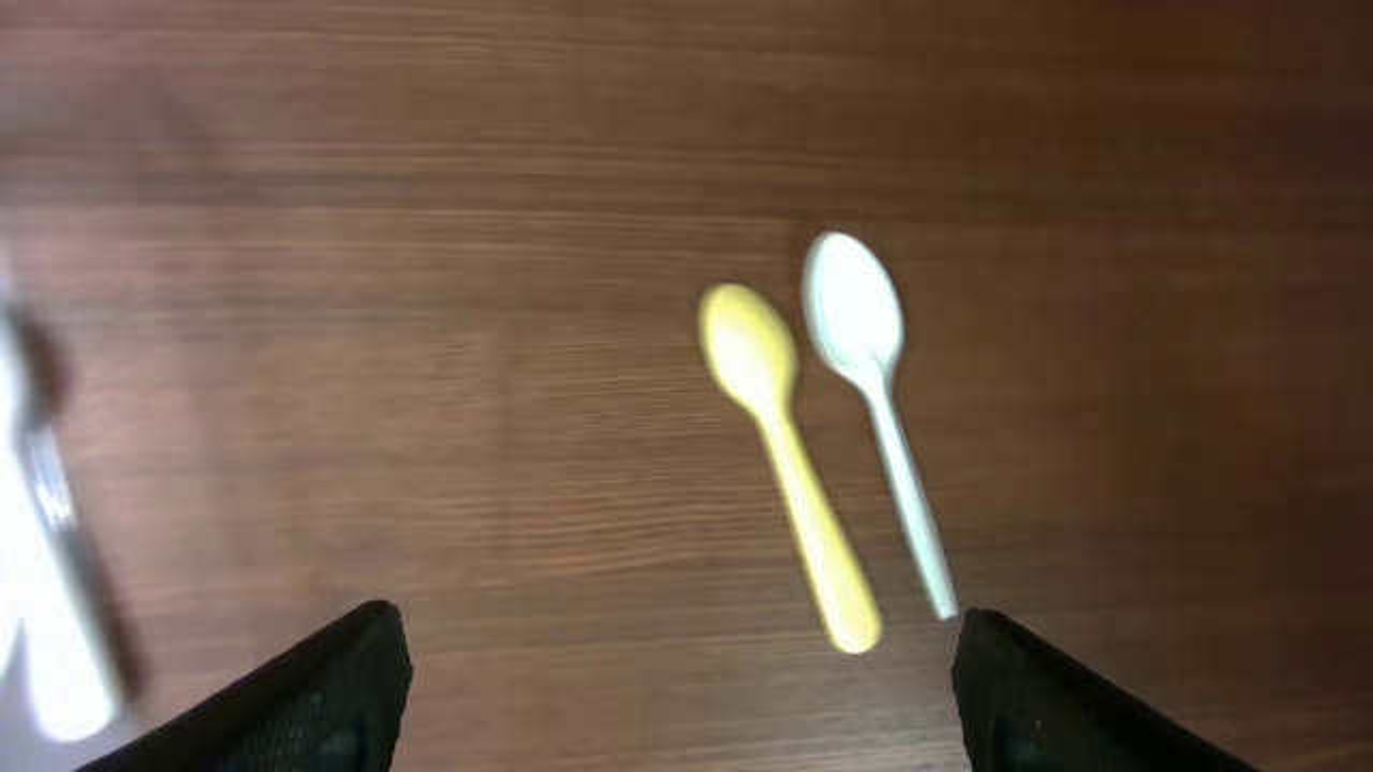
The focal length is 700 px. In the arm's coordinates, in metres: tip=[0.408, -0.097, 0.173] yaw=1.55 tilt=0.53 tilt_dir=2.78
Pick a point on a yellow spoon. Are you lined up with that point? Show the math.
Yellow spoon: at (751, 350)
Going straight down, the gripper lands at: (591, 503)
Gap right in the image ≈ 0.061 m
Gap up in the image ≈ 0.061 m
Image right, in the arm's axes = (cos(yaw), sin(yaw)) = (cos(1.55), sin(1.55)) = (0.021, 1.000)
Image up, in the arm's axes = (-sin(yaw), cos(yaw)) = (-1.000, 0.021)
Move = gap right × image right + gap up × image up = 0.061 × (0.021, 1.000) + 0.061 × (-1.000, 0.021) = (-0.060, 0.062) m
Target = tip + move = (0.408, -0.097) + (-0.060, 0.062) = (0.348, -0.035) m
Distance to move = √((-0.060)² + 0.062²) = 0.086 m
Lined up (within 0.02 m)? 0.086 ≥ 0.02, so no
